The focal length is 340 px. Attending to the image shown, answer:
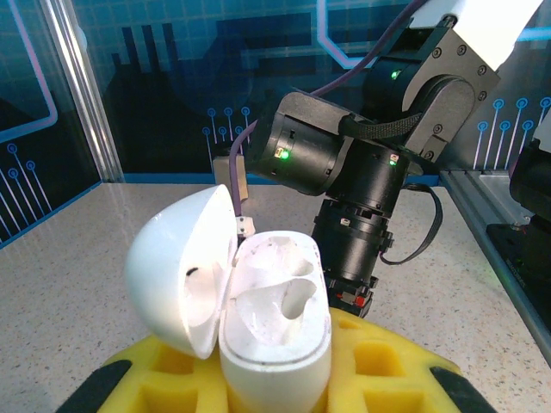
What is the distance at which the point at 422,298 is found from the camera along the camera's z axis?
360mm

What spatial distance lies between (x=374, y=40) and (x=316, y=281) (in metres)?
0.61

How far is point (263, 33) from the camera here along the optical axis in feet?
1.98

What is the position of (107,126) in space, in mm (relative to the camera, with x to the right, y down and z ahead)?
(-376, -179, 745)

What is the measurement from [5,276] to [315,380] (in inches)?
21.92

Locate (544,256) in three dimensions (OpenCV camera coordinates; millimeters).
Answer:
(280, 53, 345)

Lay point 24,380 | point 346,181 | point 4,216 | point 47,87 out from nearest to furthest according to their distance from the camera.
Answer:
point 346,181, point 24,380, point 4,216, point 47,87

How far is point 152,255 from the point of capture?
5.4 centimetres

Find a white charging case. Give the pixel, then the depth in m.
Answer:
(275, 318), 0.059 m

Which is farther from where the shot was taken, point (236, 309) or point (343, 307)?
point (343, 307)

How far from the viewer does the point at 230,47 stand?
625 mm

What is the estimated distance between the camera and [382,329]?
72mm

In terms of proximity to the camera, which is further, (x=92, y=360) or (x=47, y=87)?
(x=47, y=87)

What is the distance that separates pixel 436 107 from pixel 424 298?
0.740 feet

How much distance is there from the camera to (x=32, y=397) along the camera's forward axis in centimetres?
29.3

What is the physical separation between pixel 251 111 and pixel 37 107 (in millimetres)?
401

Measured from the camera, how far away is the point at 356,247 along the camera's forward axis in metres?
0.25

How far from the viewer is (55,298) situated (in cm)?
40.7
